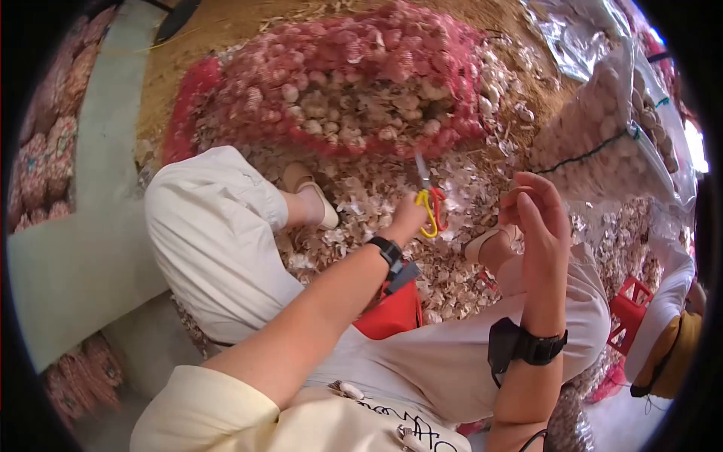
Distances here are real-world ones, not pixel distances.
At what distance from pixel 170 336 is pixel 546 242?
1.58 meters

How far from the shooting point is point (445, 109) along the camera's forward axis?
0.50 metres

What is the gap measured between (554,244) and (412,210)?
0.972 ft

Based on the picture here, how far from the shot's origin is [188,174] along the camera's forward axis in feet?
0.90

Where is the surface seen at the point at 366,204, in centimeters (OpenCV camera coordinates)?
(1.6, -7.3, 63.3)

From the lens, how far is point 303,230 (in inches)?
26.28

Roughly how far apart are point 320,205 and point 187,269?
1.270ft

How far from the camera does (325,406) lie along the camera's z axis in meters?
0.16

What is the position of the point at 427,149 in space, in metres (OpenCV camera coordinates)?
(0.172, -0.208, 0.556)

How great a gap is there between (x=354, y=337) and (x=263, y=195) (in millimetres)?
295

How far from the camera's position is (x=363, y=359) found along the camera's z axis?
1.016 ft

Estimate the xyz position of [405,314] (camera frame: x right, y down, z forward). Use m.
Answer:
(0.095, 0.176, 0.462)

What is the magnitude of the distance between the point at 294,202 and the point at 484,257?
1.685 feet

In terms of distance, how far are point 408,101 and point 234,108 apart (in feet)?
1.46

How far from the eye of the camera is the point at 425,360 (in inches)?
11.00

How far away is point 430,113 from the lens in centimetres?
52.5

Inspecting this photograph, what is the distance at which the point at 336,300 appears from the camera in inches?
11.56

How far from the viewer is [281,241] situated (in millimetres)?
679
